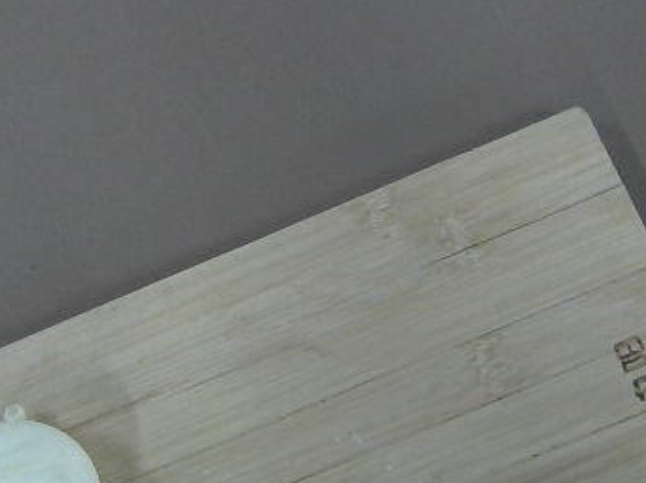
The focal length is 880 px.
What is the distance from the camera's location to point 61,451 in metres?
0.304

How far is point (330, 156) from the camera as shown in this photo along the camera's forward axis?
0.347m

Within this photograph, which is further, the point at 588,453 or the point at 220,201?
the point at 220,201

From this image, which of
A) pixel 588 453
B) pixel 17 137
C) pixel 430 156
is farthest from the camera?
pixel 17 137

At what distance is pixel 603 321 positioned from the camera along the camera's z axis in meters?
0.312

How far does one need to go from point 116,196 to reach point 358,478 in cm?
14.6

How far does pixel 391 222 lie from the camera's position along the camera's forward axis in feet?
1.070

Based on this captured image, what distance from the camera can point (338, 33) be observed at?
355mm

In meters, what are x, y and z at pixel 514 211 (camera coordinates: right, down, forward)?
(0.070, -0.011, 0.321)

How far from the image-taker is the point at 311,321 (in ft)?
1.062

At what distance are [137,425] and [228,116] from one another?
0.125m

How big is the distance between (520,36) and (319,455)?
17.9cm

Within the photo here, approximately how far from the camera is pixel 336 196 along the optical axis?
0.344 m

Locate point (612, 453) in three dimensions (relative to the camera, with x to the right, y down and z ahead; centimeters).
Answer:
(10.0, 7.3, 30.5)

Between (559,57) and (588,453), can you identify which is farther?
(559,57)

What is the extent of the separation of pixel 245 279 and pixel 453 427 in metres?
0.092

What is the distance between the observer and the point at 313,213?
34.4cm

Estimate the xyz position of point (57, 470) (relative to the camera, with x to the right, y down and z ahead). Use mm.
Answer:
(-88, 76, 299)

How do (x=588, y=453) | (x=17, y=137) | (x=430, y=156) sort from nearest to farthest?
(x=588, y=453)
(x=430, y=156)
(x=17, y=137)

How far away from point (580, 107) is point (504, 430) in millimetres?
127

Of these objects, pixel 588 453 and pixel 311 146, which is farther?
pixel 311 146

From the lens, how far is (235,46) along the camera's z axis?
36.0cm

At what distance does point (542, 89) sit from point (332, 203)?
94 mm
